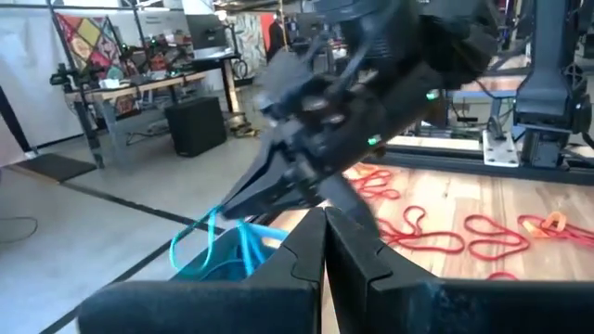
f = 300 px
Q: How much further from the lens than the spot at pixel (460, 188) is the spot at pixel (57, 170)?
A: 2881 mm
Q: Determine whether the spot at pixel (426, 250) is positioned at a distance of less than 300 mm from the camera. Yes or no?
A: no
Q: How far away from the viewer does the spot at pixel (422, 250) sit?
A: 370 mm
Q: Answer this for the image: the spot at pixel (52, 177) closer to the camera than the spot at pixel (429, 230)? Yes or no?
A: no
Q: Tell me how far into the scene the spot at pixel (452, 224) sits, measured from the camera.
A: 410 mm
